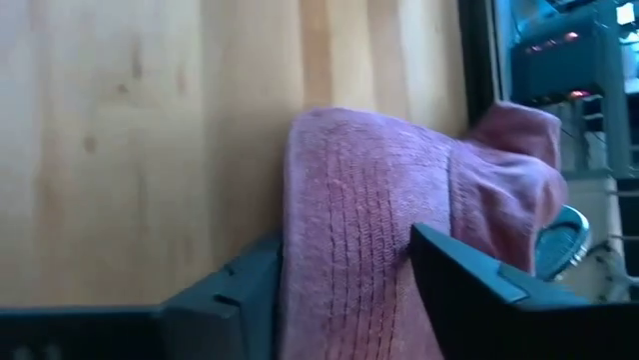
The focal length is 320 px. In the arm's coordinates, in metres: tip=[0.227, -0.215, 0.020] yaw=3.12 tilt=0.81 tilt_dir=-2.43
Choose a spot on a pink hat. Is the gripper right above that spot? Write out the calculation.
Pink hat: at (360, 299)
Going straight down, the gripper lands at: (355, 236)
Gap right in the picture ~ -0.005 m
Gap up in the picture ~ -0.019 m
Picture right, in the arm's axes = (cos(yaw), sin(yaw)) = (cos(3.12), sin(3.12)) = (-1.000, 0.022)
Picture up, in the arm's axes = (-sin(yaw), cos(yaw)) = (-0.022, -1.000)
Move = gap right * picture right + gap up * picture up = -0.005 * (-1.000, 0.022) + (-0.019) * (-0.022, -1.000) = (0.005, 0.019) m
Target = tip + move = (0.227, -0.215) + (0.005, 0.019) = (0.232, -0.196) m
Length of the move = sqrt(0.005**2 + 0.019**2) = 0.01965 m
Lined up (within 0.02 m)? 0.01965 < 0.02, so yes
